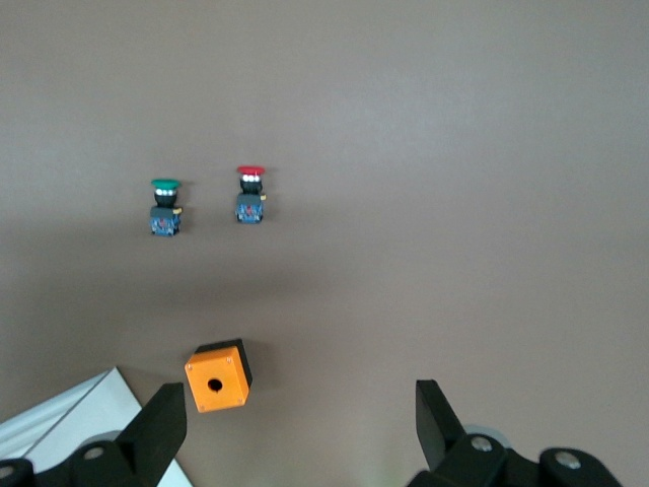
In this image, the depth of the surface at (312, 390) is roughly 64 cm.
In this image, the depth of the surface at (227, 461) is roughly 67 cm.
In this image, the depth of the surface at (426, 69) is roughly 53 cm.
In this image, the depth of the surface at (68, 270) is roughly 60 cm.
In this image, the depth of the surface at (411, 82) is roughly 54 cm.
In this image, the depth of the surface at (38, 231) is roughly 59 cm.
